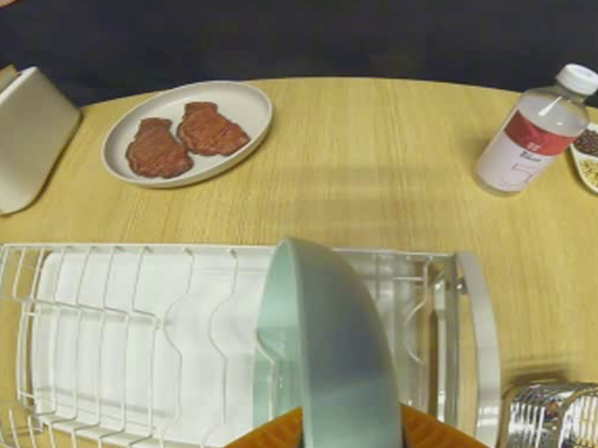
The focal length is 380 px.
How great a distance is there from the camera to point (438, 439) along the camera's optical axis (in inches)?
3.60

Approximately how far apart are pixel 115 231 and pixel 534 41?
21.28 inches

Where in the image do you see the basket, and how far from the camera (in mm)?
[572,424], 228 mm

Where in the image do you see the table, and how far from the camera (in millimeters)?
(379,172), 364 millimeters

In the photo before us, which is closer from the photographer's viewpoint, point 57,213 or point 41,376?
point 41,376

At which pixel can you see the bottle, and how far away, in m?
(534, 135), 0.245 m

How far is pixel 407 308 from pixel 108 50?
1.781 ft

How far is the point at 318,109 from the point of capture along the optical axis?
40.5 cm

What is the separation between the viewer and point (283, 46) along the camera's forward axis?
0.434 metres

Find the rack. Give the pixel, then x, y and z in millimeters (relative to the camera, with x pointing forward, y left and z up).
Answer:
(110, 347), at (306, 177, -122)

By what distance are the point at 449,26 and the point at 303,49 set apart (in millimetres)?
179

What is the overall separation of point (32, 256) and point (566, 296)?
1.853ft

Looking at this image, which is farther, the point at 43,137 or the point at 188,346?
the point at 43,137

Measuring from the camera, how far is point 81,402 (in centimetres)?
28.4

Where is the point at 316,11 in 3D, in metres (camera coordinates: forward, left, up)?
(0.385, -0.011, 0.289)

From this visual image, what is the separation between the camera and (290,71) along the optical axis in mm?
463

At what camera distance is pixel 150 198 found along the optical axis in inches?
14.91

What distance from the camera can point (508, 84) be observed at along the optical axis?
1.384 ft

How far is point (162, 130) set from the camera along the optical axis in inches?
15.62

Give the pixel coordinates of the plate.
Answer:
[332, 383]

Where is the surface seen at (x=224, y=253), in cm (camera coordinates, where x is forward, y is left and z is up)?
(33.0, 6.6, -2.8)
